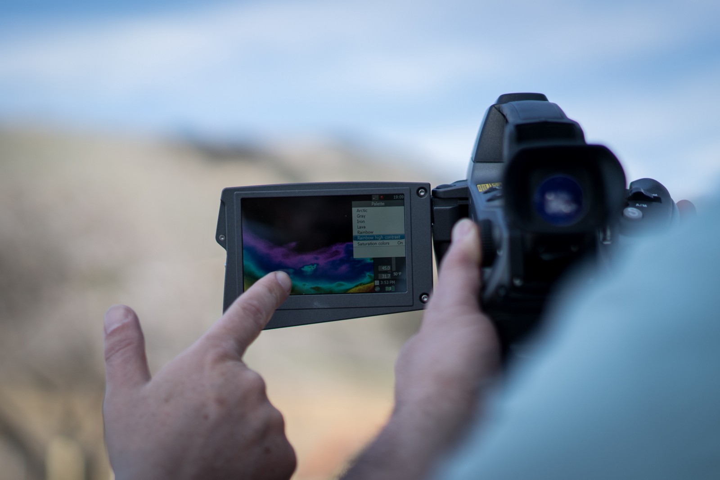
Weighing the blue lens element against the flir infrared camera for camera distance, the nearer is the blue lens element.
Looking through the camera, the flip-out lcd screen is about 56.3 cm away.
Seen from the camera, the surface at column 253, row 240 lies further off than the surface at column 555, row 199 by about 15.0 cm.
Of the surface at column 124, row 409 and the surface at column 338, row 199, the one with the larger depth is the surface at column 338, row 199.
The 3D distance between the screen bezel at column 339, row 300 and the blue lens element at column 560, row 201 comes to 20.8 cm.
